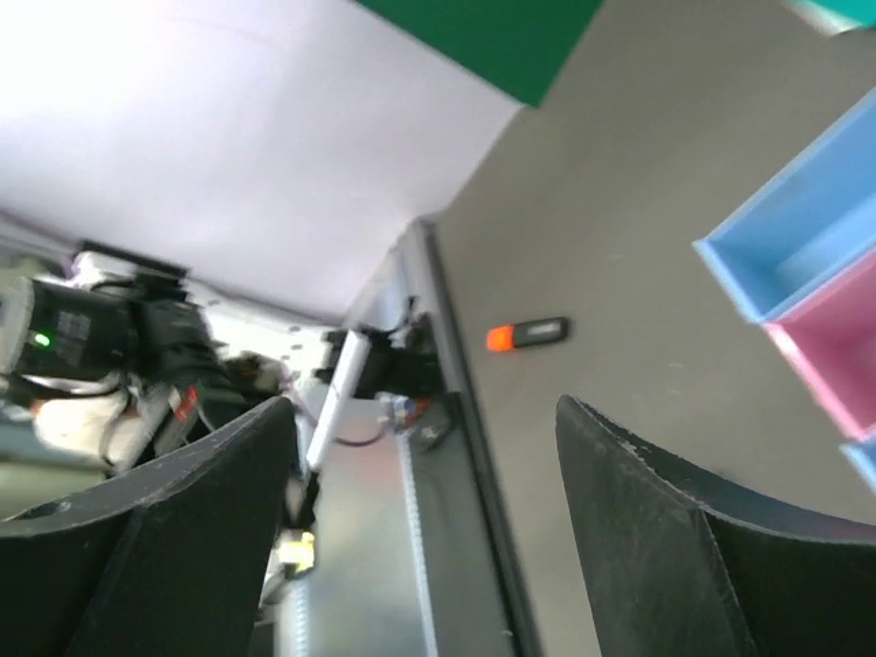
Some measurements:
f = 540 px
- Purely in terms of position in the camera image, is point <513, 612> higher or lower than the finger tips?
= lower
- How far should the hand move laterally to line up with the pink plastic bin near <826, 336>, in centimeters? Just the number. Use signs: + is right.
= 23.5
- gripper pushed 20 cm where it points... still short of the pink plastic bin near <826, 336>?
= no
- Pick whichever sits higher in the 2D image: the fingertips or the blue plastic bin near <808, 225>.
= the blue plastic bin near <808, 225>
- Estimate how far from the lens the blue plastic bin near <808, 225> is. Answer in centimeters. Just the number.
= 34.0
